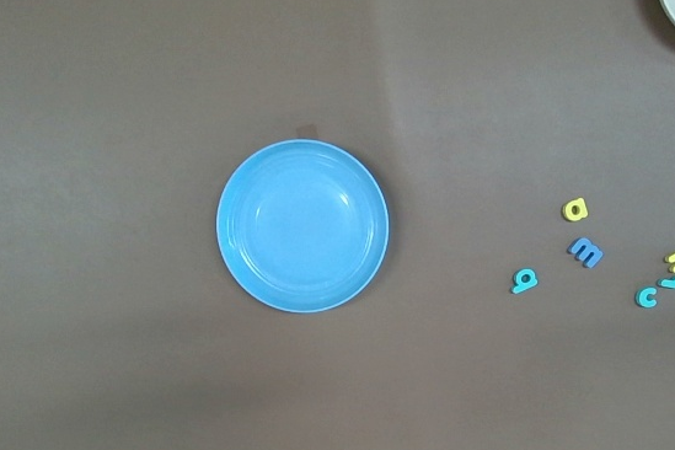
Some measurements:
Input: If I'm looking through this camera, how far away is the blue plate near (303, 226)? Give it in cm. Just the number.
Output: 56.8
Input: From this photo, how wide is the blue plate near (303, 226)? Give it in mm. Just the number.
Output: 199
